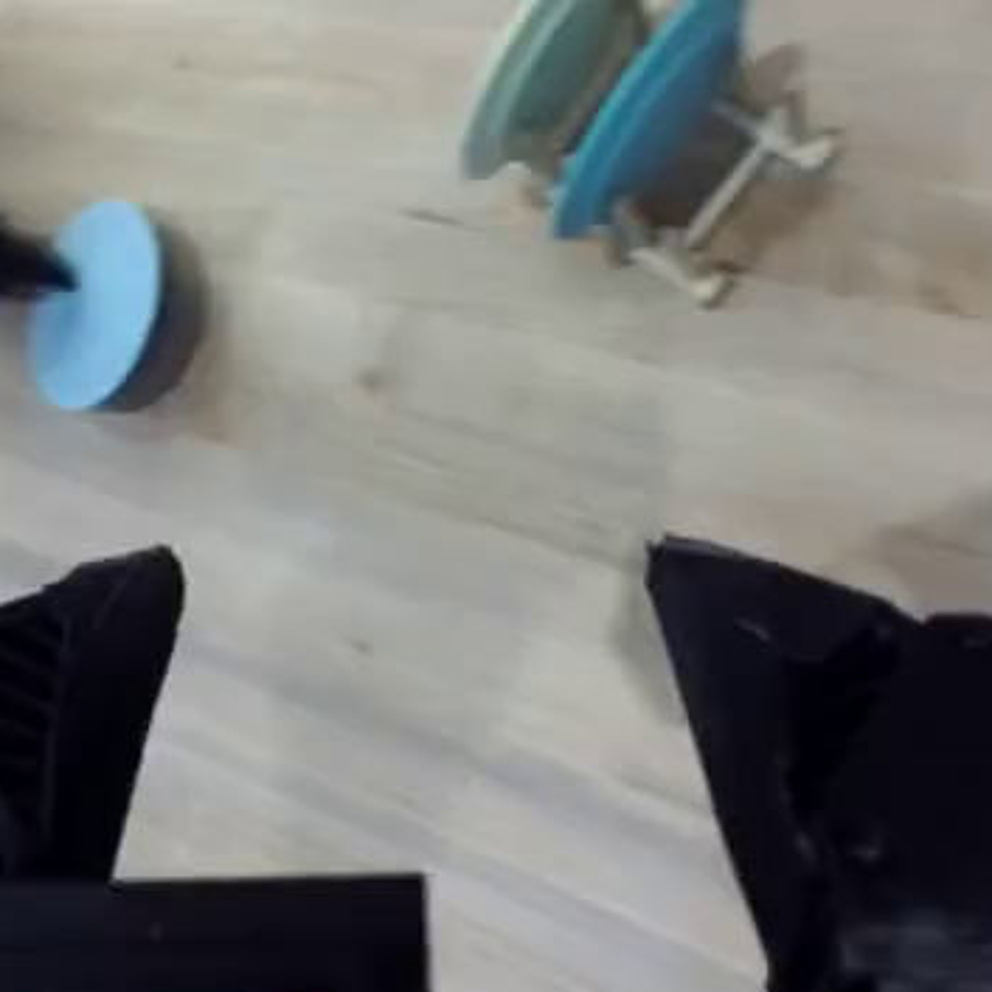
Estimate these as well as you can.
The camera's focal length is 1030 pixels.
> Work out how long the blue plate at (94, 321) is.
about 11.2 cm
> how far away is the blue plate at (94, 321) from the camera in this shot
about 54.5 cm
